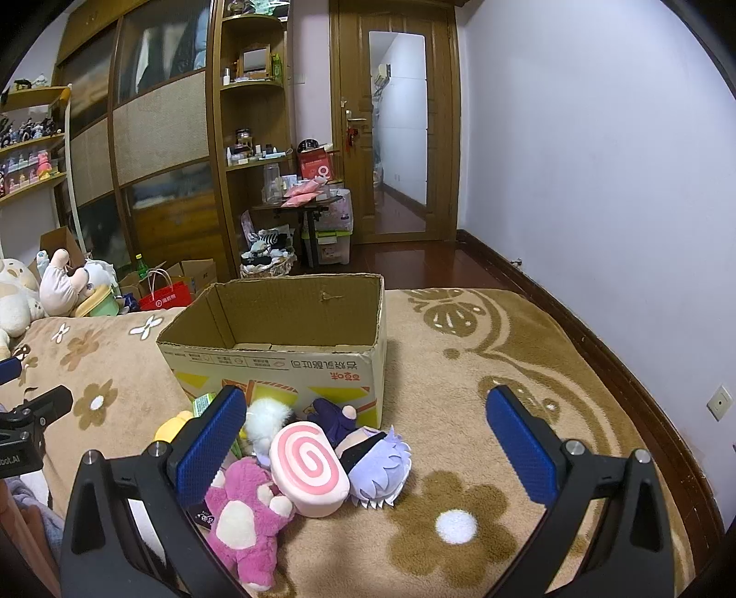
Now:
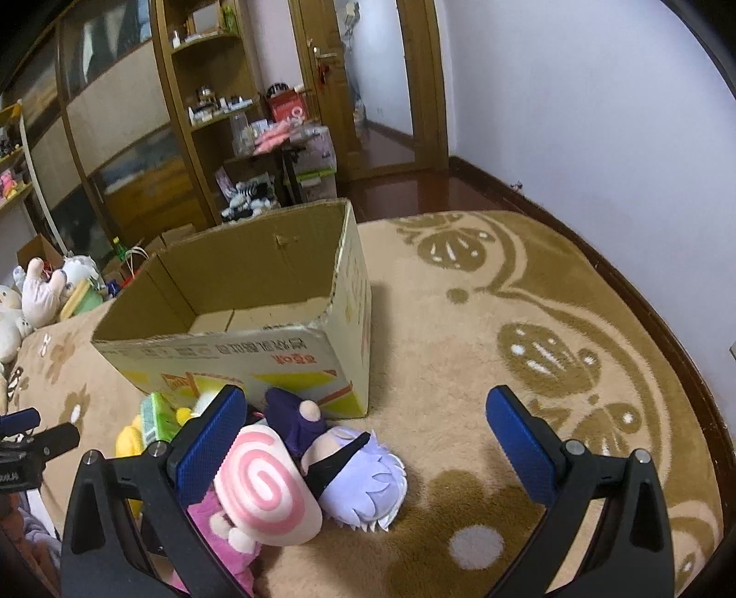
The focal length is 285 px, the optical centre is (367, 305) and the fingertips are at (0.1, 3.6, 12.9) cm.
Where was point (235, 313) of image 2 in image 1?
[273, 346]
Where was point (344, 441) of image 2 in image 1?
[371, 433]
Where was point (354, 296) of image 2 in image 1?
[383, 343]
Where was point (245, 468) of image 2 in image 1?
[297, 448]
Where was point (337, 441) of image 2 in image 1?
[366, 434]
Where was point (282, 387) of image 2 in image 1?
[326, 398]
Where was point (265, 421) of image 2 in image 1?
[311, 420]
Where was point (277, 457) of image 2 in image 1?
[321, 443]
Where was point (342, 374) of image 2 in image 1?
[373, 392]
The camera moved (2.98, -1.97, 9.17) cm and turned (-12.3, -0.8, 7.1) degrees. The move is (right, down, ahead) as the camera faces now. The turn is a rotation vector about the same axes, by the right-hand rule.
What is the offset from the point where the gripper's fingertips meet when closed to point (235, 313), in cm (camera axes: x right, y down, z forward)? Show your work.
In image 1: (273, 346)
Lens distortion: too large to triangulate
Depth: about 32.3 cm
Right of the camera: about -16.1 cm
Down from the camera: about 0.9 cm
Offset = (right, down, depth) - fingertips = (-16.1, 0.9, 32.3) - (0.1, 3.6, 12.9) = (-16.2, -2.7, 19.4) cm
Is that point where the fingertips would close? no
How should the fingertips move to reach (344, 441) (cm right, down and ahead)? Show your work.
In image 1: (371, 433)
Lens distortion: small
Without the rotation = (371, 433) rotated by (12.3, 0.8, -7.1) degrees = (386, 364)
Shift in y = 364 - 441 = -77 px
Pixels from centre = 364 - 305 = 59 px
Depth = (focal length * move down - pixels from centre * move ahead) / shift = (285 * (-1.97) - 59 * 9.17) / (-77) = (-561.45 - 541.03) / (-77) = -1102.48 / (-77) = 14.3 cm
Right of the camera: about -1.2 cm
Down from the camera: about 7.4 cm
Offset = (right, down, depth) - fingertips = (-1.2, 7.4, 14.3) - (0.1, 3.6, 12.9) = (-1.3, 3.8, 1.4) cm
Is that point where the fingertips would close? no
